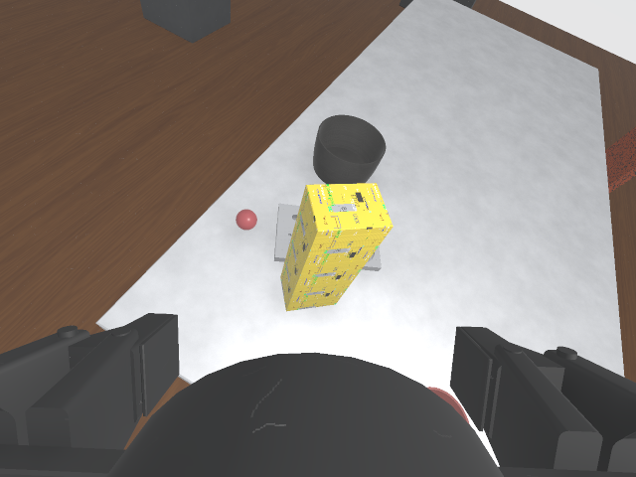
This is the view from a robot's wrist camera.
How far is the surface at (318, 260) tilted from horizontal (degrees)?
90
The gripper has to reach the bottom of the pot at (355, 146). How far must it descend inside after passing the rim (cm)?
7.5
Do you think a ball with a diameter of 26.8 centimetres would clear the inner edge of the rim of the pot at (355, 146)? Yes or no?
no
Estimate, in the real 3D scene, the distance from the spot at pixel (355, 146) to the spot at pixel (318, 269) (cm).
39.0
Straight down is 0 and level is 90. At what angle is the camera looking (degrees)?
34
